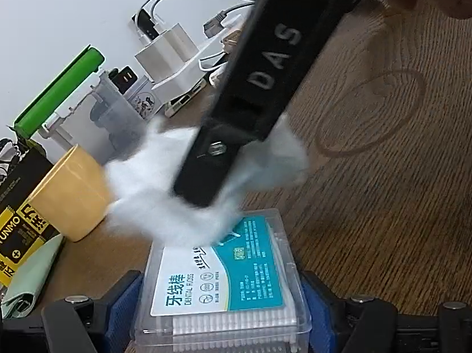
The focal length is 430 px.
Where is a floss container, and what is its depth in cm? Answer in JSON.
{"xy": [255, 331], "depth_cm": 11.7}
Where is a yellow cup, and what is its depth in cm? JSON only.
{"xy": [71, 197], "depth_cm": 45.6}
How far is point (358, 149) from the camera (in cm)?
22.2
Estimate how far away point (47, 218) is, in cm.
47.0
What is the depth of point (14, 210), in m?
0.585
